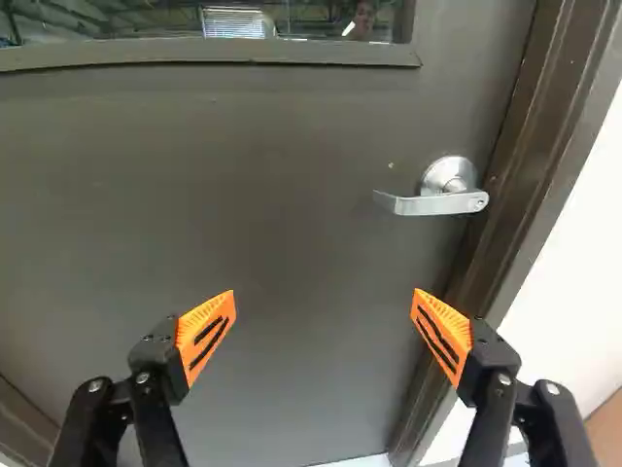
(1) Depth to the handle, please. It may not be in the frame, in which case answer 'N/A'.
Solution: It's about 11.3 inches away.
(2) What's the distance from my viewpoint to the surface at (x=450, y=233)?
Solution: 15.7 inches or so.
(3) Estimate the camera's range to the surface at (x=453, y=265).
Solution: Estimated at 17.2 inches.
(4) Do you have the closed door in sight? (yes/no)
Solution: Yes.
